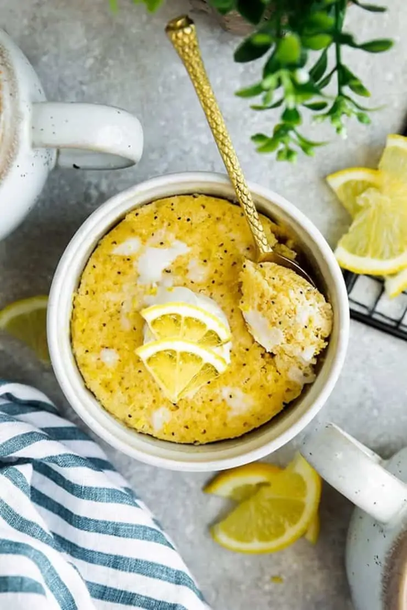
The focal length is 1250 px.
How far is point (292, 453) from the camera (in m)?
0.48
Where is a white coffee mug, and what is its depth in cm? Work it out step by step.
Position in the image: (221, 448)
Endpoints: (67, 250), (321, 406)
Size in pixels = √((321 − 67)² + (406 − 250)²) = 298 px
Real size ≈ 10.2 cm
Distance = focal length × real size ÷ size in pixels = 1250 × 10.2 ÷ 298 = 42.8 cm
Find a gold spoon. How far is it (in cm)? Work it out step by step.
Position in the image: (222, 138)
Endpoints: (172, 18), (312, 284)
Size in pixels = √((312 − 172)² + (284 − 18)²) = 301 px
Real size ≈ 9.6 cm
Distance = focal length × real size ÷ size in pixels = 1250 × 9.6 ÷ 301 = 39.9 cm
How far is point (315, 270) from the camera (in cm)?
43.6
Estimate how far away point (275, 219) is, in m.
0.44
